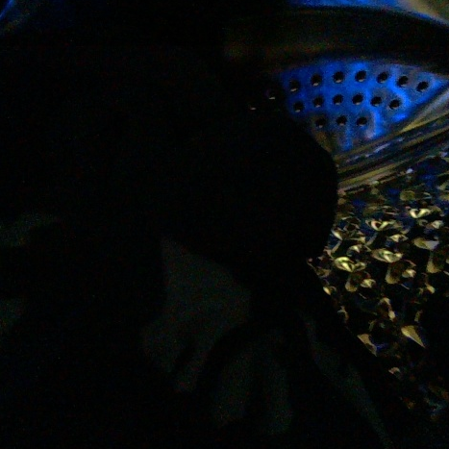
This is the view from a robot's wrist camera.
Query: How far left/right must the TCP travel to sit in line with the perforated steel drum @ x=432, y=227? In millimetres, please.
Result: 149 millimetres right, roughly.
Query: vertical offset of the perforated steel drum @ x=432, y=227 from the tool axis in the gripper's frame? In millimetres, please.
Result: Move 80 millimetres down.
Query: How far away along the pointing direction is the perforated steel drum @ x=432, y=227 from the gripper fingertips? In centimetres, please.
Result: Estimated 18.2 centimetres.
